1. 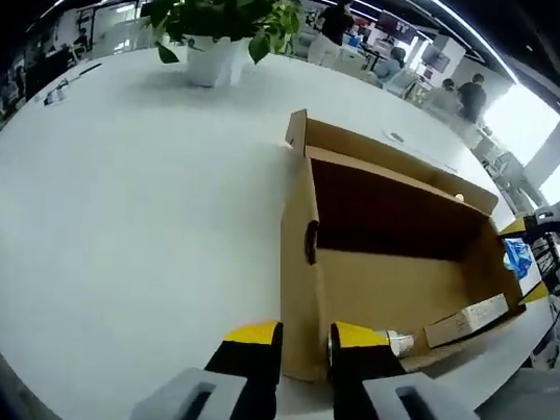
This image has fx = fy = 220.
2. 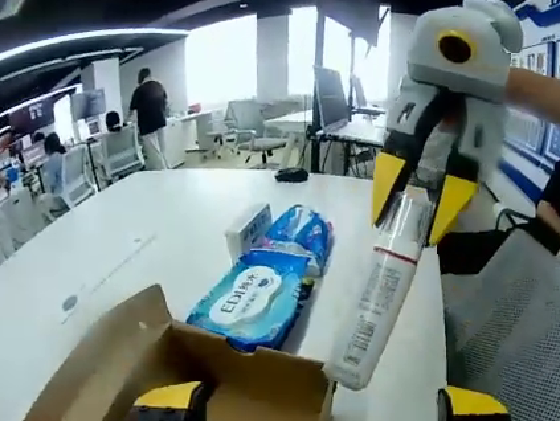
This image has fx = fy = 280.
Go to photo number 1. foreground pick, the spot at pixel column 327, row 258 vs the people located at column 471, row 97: the spot at pixel column 327, row 258
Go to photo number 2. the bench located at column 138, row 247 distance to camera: 21 in
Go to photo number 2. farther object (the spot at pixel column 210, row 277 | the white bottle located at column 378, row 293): the spot at pixel column 210, row 277
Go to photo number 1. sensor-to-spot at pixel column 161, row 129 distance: 12 in
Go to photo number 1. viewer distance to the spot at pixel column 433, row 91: 82 in
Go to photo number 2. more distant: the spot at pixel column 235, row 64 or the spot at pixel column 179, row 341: the spot at pixel column 235, row 64
